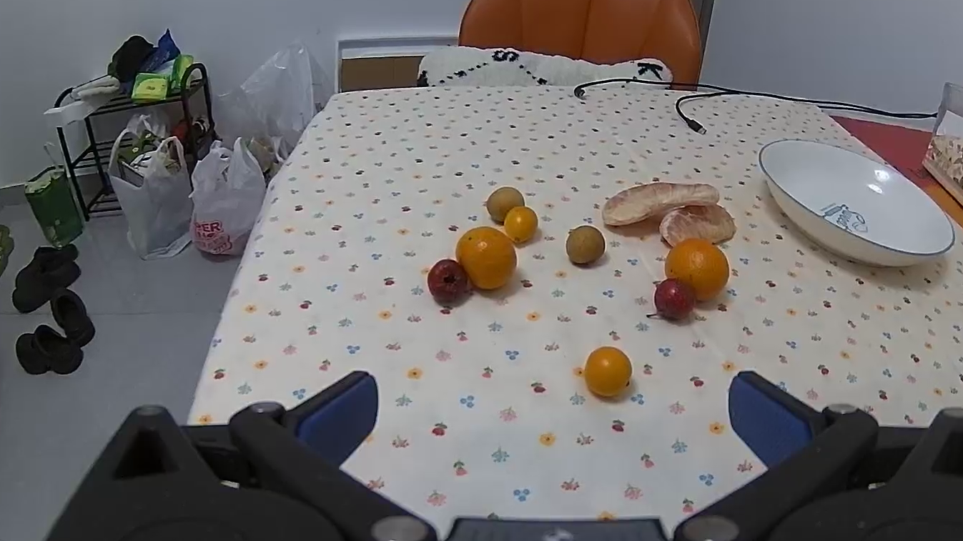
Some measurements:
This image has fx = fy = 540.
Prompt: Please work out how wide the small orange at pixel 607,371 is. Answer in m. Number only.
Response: 0.026

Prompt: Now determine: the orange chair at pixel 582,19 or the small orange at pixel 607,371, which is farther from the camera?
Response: orange chair

